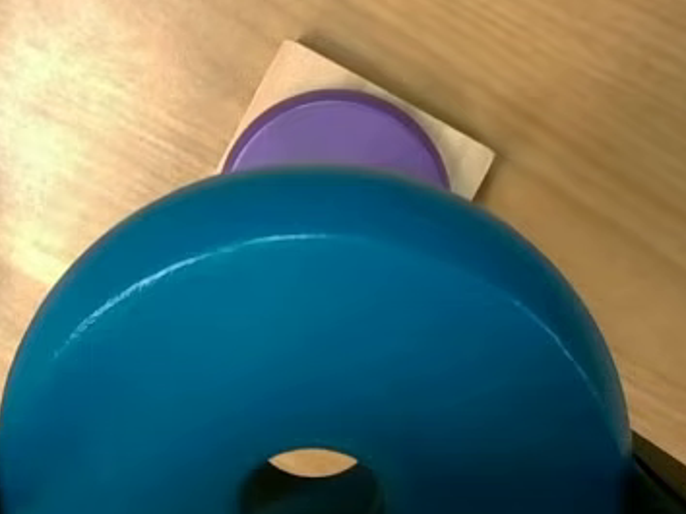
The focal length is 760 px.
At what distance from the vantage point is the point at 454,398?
72mm

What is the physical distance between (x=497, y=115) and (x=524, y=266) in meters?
0.213

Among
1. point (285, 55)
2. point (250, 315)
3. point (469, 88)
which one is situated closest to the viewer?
point (250, 315)

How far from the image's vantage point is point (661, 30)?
0.268m

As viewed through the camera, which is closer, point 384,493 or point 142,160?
point 384,493

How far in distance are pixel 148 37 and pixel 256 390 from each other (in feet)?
0.748

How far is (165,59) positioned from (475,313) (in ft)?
0.752

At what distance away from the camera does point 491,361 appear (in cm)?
7.1

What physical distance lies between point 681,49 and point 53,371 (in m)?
0.263

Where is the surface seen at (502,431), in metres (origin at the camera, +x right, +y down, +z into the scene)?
(0.015, 0.016, 0.074)

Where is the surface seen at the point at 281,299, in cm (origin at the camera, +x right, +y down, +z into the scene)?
(-0.5, 0.4, 6.8)

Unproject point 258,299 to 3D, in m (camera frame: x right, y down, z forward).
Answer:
(-0.008, 0.004, 0.068)

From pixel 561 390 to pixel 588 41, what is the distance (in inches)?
8.91

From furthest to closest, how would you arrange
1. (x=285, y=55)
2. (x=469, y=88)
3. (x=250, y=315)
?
(x=469, y=88)
(x=285, y=55)
(x=250, y=315)

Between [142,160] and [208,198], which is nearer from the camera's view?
[208,198]

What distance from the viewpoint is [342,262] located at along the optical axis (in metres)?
0.067

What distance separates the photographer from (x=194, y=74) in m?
0.272

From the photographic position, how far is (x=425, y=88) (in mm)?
273

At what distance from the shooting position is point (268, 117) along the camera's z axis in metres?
0.240

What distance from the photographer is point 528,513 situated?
0.077m

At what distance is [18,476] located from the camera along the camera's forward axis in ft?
0.243

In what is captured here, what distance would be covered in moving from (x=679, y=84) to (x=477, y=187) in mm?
85

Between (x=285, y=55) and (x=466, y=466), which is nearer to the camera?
(x=466, y=466)
